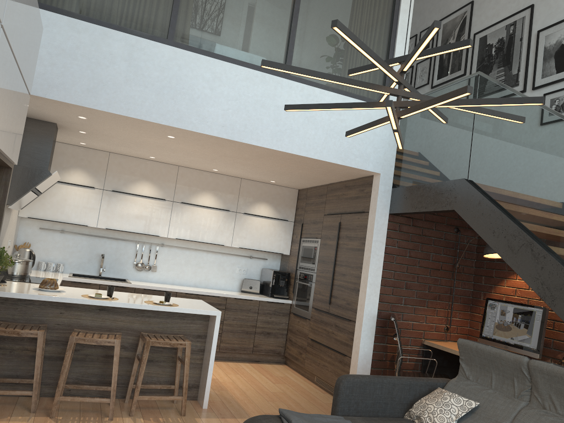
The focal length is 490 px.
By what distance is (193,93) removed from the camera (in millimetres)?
4349

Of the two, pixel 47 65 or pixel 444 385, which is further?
pixel 47 65

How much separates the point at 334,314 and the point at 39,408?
3.01 meters

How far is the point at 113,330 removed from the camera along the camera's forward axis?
424 centimetres

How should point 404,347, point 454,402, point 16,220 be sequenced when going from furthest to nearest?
point 16,220 → point 404,347 → point 454,402

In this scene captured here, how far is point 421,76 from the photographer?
6.98m

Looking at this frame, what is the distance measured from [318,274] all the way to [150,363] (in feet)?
7.80

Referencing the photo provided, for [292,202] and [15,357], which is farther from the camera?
[292,202]

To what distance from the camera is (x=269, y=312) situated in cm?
646

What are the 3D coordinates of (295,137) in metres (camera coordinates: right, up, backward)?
(0.13, 0.71, -4.71)

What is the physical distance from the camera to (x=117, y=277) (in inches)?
249

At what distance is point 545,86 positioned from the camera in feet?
16.3

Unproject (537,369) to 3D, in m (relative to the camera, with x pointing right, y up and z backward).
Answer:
(1.59, -0.98, -3.03)

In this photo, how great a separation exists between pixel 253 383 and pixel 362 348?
4.30 feet

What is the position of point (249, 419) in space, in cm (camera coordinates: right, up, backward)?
(-20, -128, -301)

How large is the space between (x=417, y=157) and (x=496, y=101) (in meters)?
3.04

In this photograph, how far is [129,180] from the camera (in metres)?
6.11

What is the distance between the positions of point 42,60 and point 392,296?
12.7 ft

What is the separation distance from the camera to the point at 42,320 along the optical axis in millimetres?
4035

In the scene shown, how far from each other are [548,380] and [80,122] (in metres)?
4.33

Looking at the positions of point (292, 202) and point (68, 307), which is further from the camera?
point (292, 202)

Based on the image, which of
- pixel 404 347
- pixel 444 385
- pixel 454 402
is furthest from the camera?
pixel 404 347

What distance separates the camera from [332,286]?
561 centimetres
